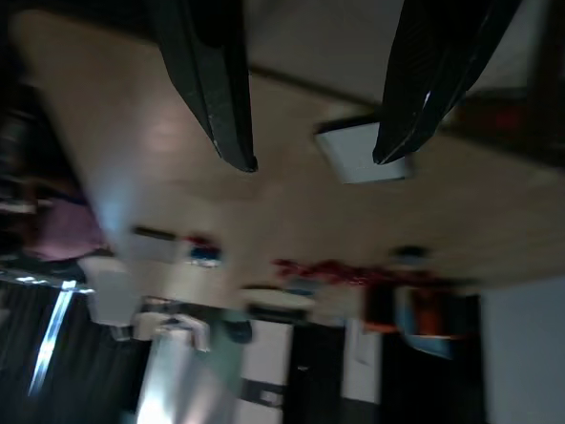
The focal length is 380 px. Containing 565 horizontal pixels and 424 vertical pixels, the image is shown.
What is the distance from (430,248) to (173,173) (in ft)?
1.058

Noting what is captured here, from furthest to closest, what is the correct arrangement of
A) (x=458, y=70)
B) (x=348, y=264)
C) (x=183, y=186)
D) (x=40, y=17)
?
(x=348, y=264)
(x=183, y=186)
(x=40, y=17)
(x=458, y=70)

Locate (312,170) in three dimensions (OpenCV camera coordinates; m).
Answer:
(0.025, -0.035, 0.324)

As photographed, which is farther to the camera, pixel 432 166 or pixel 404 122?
pixel 432 166

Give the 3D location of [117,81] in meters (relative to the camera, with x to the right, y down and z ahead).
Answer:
(-0.109, -0.086, 0.252)

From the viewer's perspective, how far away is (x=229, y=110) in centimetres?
7.7

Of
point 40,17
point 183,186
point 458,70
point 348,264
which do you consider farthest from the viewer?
point 348,264

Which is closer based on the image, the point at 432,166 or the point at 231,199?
the point at 432,166

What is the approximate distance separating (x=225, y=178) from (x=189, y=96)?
0.973 ft

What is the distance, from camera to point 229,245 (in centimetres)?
59.4

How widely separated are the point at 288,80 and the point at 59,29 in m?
0.135

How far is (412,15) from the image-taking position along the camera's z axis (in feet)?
0.251

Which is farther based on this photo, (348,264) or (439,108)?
(348,264)

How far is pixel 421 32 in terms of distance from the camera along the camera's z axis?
0.242ft

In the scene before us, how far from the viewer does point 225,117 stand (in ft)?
0.257

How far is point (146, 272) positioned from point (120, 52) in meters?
0.744

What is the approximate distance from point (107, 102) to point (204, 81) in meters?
0.245

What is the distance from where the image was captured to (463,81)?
7.2 centimetres

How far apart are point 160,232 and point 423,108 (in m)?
0.549

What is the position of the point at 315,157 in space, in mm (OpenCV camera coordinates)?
(26, -43, 302)

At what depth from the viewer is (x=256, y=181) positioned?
1.200 ft

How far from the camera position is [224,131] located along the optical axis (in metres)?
0.083

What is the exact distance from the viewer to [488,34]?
0.063 meters
